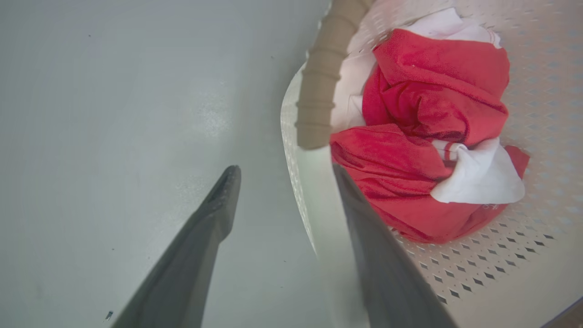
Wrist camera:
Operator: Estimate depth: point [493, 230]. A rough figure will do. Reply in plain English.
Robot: Roughly 232 millimetres from the viewpoint.
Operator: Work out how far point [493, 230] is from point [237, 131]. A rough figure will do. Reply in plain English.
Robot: That's roughly 297 millimetres.
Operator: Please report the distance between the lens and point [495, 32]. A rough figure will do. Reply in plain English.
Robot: Roughly 196 millimetres from the viewpoint.
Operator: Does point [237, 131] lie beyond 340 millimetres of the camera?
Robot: no
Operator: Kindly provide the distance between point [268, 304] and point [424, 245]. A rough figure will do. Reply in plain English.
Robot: Just about 208 millimetres.
